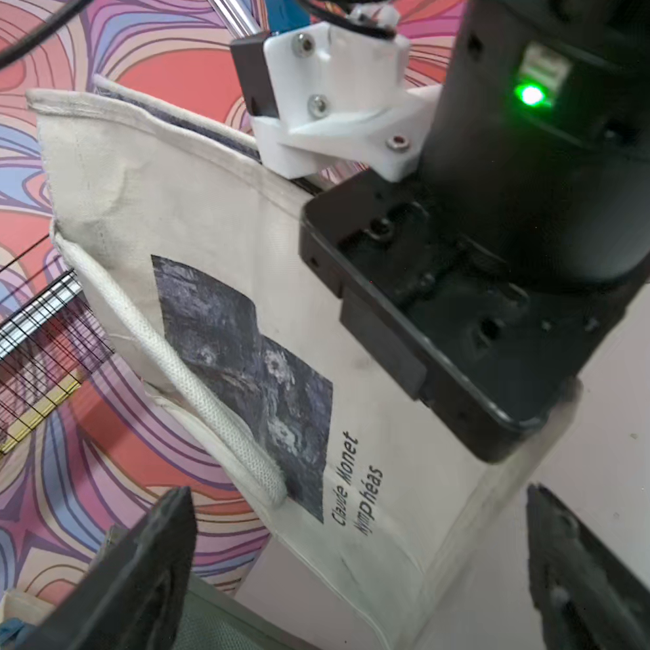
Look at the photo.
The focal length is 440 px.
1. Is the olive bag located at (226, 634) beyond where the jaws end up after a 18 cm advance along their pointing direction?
No
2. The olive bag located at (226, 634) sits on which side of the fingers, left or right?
Left
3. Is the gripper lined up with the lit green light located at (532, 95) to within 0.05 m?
No
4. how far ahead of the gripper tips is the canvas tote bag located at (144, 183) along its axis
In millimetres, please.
~158 mm
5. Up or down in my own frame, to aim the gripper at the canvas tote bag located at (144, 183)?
Up
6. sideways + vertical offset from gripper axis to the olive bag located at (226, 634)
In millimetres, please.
Left: 85 mm, then down: 248 mm
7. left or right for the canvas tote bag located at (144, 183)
Left
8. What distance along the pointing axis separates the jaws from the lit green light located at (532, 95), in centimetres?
~1.7 cm
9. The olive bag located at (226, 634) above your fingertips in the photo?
No
